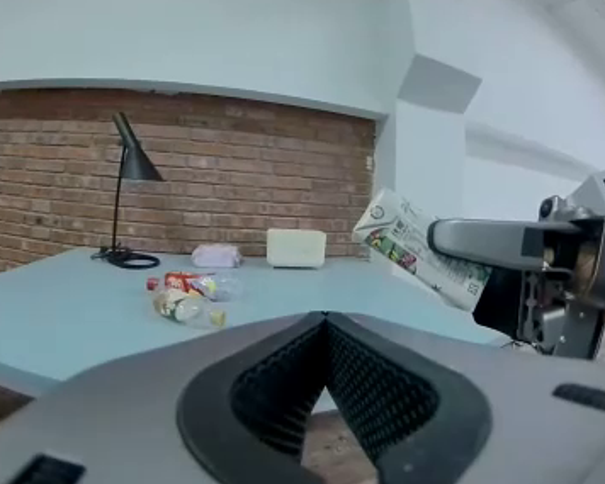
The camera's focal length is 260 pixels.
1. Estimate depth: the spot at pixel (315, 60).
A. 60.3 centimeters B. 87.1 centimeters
B
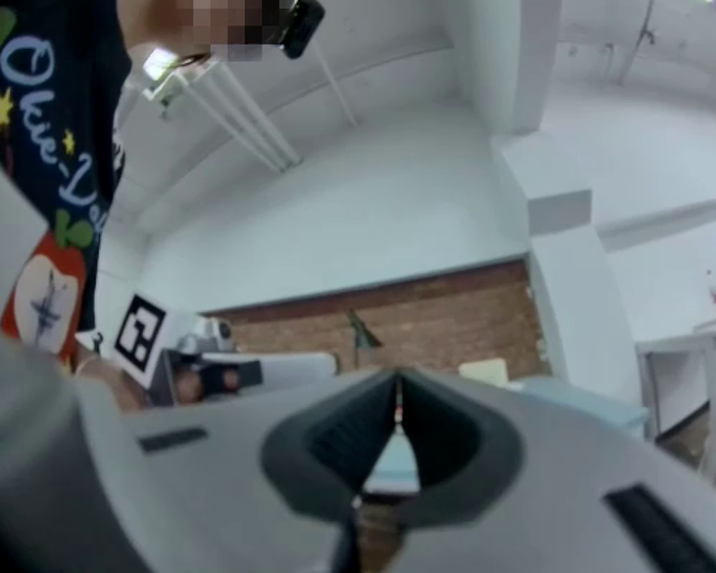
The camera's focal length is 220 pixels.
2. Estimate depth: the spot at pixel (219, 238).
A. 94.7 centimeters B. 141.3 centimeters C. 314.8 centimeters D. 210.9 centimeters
D
